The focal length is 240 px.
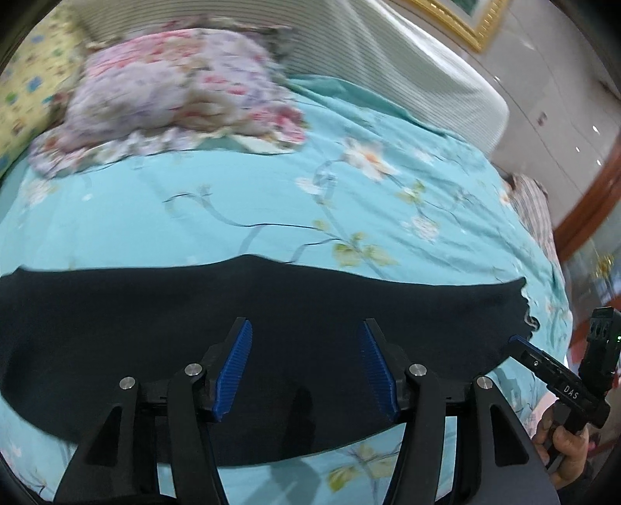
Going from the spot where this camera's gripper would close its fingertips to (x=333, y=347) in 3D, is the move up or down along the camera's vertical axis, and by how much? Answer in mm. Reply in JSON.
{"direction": "down", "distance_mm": 38}

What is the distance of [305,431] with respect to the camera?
14.9cm

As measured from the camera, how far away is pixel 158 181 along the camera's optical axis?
0.24m

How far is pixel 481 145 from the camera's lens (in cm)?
62.5

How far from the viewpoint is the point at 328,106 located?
15.77 inches

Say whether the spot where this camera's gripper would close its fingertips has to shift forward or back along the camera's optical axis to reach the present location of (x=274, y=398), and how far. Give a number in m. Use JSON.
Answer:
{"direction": "forward", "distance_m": 0.027}

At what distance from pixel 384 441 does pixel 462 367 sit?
13.0 cm

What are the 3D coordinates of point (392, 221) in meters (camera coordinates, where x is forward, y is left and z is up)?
(0.324, -0.126, 0.058)

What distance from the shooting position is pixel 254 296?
19.5 cm

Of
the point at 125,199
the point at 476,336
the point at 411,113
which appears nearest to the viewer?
the point at 125,199

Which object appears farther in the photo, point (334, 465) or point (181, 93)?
point (181, 93)

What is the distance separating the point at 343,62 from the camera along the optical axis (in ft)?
1.24

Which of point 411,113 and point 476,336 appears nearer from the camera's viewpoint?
point 476,336

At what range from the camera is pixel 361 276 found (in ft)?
0.81

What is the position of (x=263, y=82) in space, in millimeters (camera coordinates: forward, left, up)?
(308, 68, 293)

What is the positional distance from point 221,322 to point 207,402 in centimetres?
11.9

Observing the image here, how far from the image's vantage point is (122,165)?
0.751ft

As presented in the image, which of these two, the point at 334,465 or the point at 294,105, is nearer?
the point at 334,465

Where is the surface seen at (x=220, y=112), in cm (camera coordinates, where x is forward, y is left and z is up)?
(28.7, 12.4, 22.0)

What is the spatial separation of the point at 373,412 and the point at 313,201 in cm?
24.7

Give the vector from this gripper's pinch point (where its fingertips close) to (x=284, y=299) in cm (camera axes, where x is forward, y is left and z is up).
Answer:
(7.1, 1.7, 0.3)

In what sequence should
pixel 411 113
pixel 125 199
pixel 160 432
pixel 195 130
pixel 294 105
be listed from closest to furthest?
1. pixel 160 432
2. pixel 125 199
3. pixel 195 130
4. pixel 294 105
5. pixel 411 113

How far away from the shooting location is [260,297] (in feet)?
0.64

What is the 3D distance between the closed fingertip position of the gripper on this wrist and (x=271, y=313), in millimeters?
68

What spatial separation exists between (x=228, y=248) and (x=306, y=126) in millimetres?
286

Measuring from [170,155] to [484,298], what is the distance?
0.47m

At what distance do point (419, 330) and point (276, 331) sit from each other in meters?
0.15
